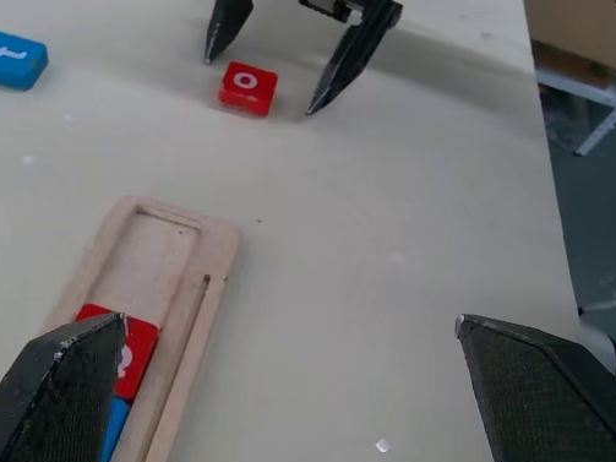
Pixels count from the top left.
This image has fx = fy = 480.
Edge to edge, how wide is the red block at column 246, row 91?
2.8 cm
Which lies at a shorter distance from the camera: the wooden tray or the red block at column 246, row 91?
the wooden tray
